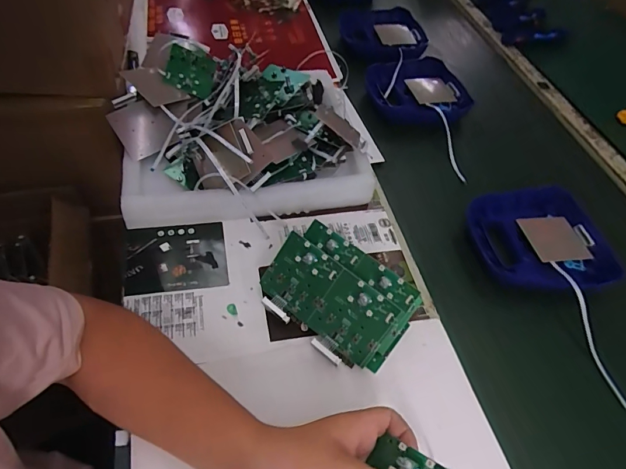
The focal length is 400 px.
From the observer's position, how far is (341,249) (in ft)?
1.58

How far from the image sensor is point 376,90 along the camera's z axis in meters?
0.74

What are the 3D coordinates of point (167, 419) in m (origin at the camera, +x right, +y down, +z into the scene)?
(-0.129, 0.163, 0.340)

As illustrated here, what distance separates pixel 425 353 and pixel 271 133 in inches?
13.91

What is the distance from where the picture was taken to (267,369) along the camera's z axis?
17.56 inches

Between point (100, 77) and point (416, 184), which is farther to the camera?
point (416, 184)

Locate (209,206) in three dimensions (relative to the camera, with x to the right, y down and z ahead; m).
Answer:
(-0.142, -0.039, 0.530)

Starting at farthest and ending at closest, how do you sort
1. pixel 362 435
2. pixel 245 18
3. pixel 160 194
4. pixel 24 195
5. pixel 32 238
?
pixel 245 18, pixel 32 238, pixel 24 195, pixel 160 194, pixel 362 435

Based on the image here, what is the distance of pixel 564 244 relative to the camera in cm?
58.6

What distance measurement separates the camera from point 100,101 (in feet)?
1.79

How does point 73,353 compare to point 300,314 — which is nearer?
point 73,353

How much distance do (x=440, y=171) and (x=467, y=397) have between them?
36.9 centimetres

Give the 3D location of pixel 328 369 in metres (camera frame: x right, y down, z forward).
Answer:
(0.016, 0.152, 0.451)

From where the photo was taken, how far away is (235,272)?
50.9cm

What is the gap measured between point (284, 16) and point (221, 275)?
681mm

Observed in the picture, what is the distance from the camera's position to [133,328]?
37.2 cm

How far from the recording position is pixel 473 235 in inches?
22.74

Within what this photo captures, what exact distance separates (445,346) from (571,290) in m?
0.19

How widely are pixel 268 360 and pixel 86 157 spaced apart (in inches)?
16.05

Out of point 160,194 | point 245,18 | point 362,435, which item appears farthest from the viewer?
point 245,18

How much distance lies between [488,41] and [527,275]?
0.63 meters

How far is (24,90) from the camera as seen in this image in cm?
52.0

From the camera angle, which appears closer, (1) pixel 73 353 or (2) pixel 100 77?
(1) pixel 73 353
